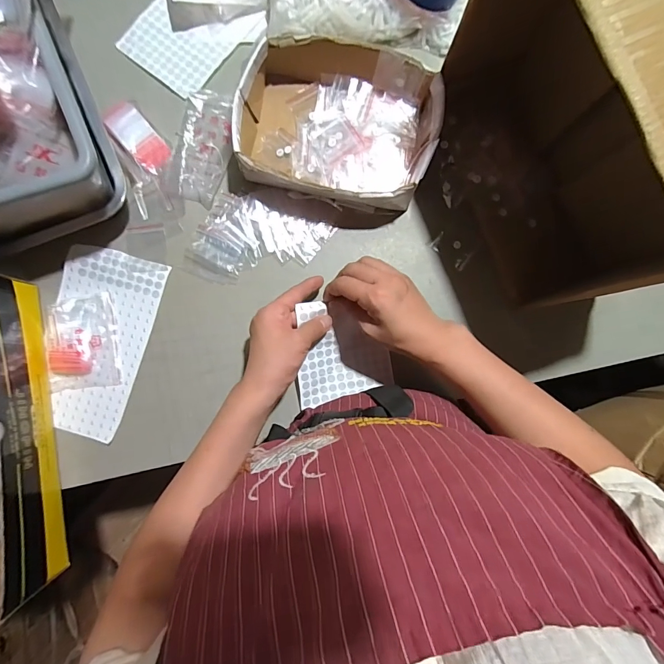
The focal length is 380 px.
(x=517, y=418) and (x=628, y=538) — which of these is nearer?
(x=628, y=538)

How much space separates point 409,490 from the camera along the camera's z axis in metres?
0.207

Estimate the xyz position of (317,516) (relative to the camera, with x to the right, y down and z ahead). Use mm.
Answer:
(-8, 103, 211)

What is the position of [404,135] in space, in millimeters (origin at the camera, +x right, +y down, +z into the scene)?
(94, -256, 487)

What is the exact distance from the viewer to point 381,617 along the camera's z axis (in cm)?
15.8

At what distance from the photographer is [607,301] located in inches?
20.16

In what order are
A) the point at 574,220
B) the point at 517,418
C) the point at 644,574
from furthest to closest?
the point at 574,220 > the point at 517,418 > the point at 644,574

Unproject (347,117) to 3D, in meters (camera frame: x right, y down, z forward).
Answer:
(0.020, -0.280, 0.487)

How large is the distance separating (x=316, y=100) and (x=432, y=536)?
1.705 feet

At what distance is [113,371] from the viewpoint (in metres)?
0.467

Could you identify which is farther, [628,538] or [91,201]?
[91,201]

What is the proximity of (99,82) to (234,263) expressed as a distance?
350 mm

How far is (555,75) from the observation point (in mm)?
420

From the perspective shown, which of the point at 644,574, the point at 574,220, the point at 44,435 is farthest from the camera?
the point at 574,220

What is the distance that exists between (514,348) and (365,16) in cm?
47.1

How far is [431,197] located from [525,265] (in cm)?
15.2

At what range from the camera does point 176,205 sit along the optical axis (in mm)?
484

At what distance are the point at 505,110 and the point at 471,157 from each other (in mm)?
65

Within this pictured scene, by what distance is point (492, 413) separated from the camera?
15.09 inches

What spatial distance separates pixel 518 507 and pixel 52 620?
968 millimetres

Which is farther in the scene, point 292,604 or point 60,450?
point 60,450

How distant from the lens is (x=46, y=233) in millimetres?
438

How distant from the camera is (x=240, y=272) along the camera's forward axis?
0.484 metres
